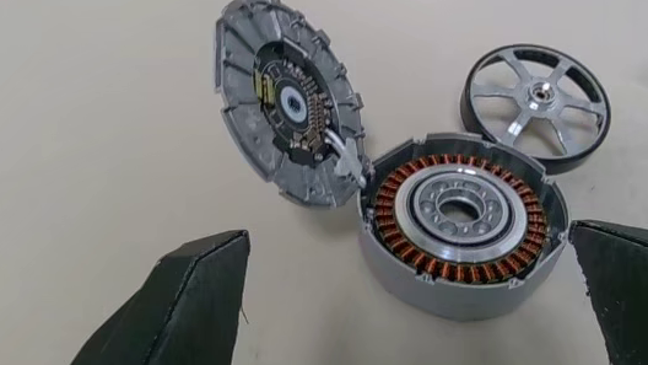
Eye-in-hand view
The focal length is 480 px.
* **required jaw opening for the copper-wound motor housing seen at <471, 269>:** 0.086 m
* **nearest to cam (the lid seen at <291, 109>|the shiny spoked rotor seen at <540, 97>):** the lid
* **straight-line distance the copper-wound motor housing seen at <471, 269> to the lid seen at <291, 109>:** 0.097 m
